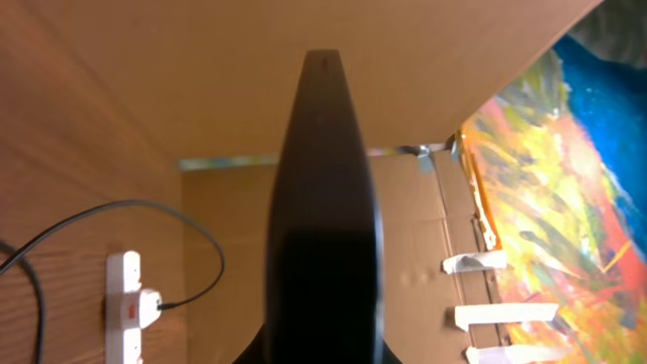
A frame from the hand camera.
Measured from the camera, the colourful painted board at (566, 182) is 110.0 centimetres away.
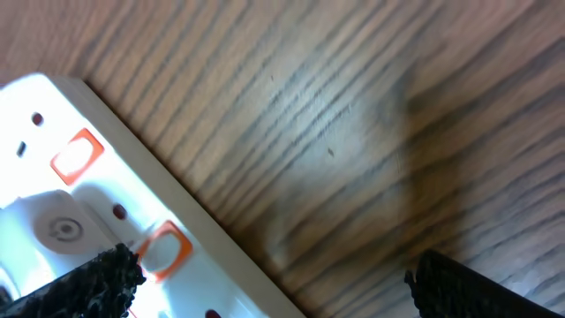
Measured from the camera, the red-framed switch at (163, 247) is 11.0 centimetres away.
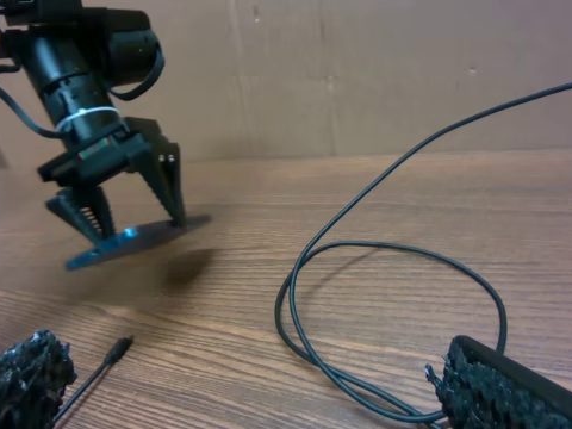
Measured from the camera, the cardboard wall at (383, 72) is 55.9 centimetres away.
